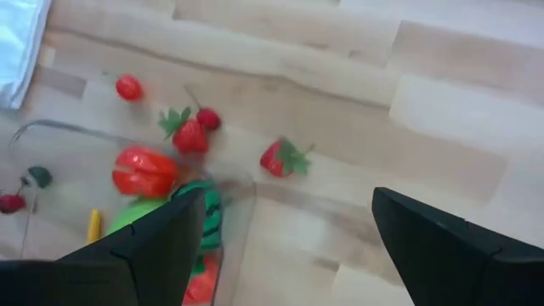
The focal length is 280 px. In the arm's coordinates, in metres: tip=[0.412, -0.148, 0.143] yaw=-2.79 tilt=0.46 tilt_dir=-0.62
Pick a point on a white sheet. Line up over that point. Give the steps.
White sheet: at (20, 42)
Spot straight below the gripper: (327, 174)
Offset right in the image ≈ -0.343 m
Offset up in the image ≈ 0.146 m
Image right, in the arm's axes = (cos(yaw), sin(yaw)) = (cos(-2.79), sin(-2.79)) = (-0.939, -0.344)
Image up, in the arm's axes = (-sin(yaw), cos(yaw)) = (0.344, -0.939)
Move = offset right * image right + offset up * image up = -0.343 * (-0.939, -0.344) + 0.146 * (0.344, -0.939) = (0.372, -0.019) m
Goal = tip + move = (0.412, -0.148) + (0.372, -0.019) = (0.784, -0.167) m
Distance to move = sqrt(0.372^2 + (-0.019)^2) = 0.372 m
Lined up to begin with (within 0.02 m)? 0.372 >= 0.02, so no
